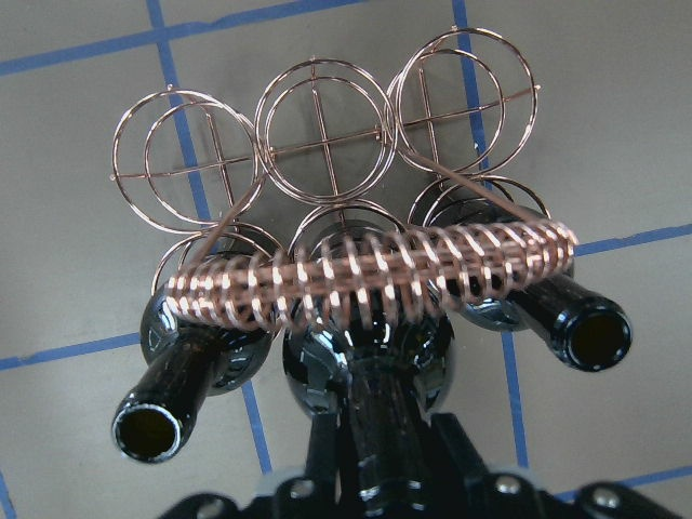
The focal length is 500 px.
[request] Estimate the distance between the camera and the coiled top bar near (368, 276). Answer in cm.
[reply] 10.6
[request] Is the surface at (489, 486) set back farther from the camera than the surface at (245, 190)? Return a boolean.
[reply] False
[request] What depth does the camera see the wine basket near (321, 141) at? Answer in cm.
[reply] 41.1
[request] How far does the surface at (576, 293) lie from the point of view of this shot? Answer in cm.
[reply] 19.0
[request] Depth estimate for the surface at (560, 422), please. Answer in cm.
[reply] 46.7
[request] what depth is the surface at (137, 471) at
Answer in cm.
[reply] 46.1
